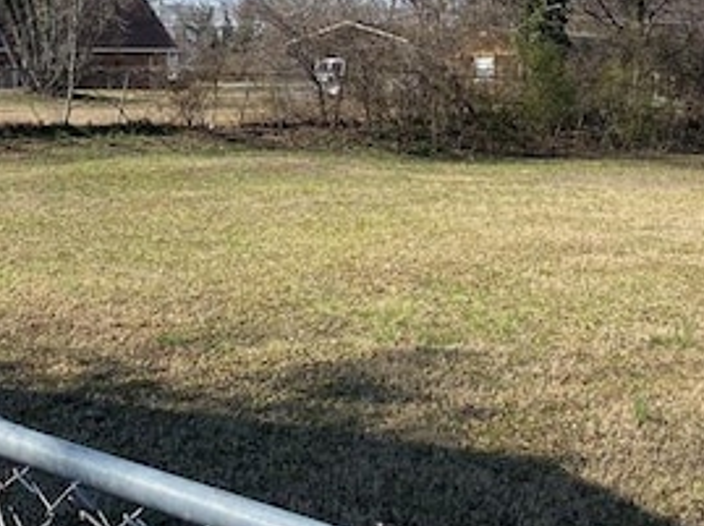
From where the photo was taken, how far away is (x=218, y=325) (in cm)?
744

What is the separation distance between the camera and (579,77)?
953 inches

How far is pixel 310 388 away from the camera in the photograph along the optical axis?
6.03 metres

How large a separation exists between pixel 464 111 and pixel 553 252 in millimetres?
13147

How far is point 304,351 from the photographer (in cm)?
677

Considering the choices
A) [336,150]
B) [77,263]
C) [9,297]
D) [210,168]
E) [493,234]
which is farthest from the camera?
[336,150]

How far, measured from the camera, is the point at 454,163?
22.0m

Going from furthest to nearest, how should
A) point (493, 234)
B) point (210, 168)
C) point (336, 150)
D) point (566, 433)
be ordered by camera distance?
point (336, 150) > point (210, 168) > point (493, 234) > point (566, 433)

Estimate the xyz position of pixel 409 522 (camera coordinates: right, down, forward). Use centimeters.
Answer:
(20, 90, 432)

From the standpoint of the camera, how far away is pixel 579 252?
10.8 m

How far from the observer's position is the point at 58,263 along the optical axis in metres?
9.88

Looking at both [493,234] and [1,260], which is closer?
[1,260]

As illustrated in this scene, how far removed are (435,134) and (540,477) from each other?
19.1 meters

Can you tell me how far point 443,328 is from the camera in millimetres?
7435

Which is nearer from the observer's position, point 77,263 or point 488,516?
point 488,516

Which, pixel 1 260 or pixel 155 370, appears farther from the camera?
pixel 1 260

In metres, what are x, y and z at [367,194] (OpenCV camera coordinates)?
(0.21, -0.90, 15.79)

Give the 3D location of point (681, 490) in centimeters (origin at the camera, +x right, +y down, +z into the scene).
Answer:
(125, 86, 462)

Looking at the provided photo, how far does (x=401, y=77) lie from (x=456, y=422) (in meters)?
18.6

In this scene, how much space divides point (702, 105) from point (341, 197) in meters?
12.6

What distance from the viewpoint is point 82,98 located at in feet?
103

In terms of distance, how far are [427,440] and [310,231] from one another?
6887 millimetres

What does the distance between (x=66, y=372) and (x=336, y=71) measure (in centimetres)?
1867
